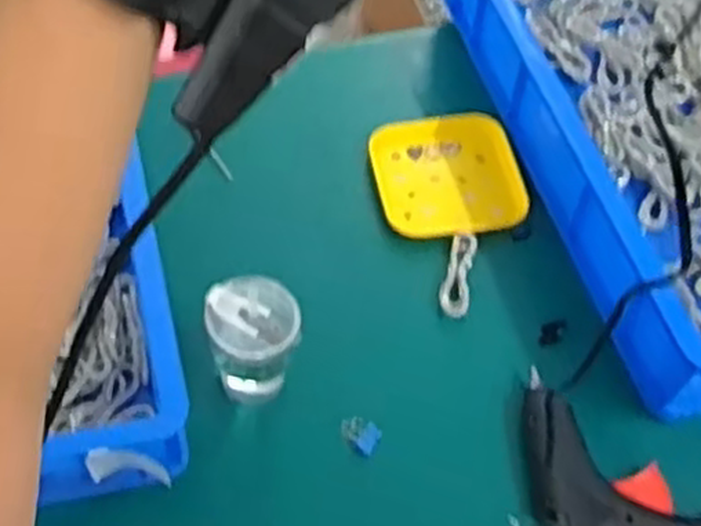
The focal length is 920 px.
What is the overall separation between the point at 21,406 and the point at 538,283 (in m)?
0.674

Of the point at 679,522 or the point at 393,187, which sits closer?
the point at 679,522

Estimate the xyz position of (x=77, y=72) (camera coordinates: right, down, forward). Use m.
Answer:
(-0.070, -0.049, 0.230)

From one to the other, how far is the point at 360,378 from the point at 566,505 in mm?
204

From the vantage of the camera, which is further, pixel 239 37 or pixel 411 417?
pixel 411 417

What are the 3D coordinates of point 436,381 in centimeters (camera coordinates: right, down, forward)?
(7.5, 10.7, 83.9)

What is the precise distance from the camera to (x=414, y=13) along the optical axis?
1.628m

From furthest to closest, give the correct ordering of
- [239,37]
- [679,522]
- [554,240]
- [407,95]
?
[407,95] > [554,240] > [679,522] > [239,37]

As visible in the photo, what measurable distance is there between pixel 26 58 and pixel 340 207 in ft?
2.297

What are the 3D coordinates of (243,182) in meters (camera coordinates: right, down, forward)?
(-0.109, -0.081, 0.921)

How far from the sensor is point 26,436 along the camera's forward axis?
0.257 metres

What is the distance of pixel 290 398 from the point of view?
0.828 meters

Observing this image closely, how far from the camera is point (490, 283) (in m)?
0.875

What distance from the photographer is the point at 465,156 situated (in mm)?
939

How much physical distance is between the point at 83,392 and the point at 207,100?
0.566 metres

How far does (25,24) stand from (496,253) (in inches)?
27.70

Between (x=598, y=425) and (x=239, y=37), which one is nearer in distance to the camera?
(x=239, y=37)

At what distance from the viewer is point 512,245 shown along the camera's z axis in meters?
0.891

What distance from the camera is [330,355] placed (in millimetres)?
854

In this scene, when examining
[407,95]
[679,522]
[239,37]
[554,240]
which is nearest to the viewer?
[239,37]

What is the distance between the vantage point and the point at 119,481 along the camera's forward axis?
2.389 feet

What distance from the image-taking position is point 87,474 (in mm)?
713

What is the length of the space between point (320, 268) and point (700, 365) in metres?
0.336
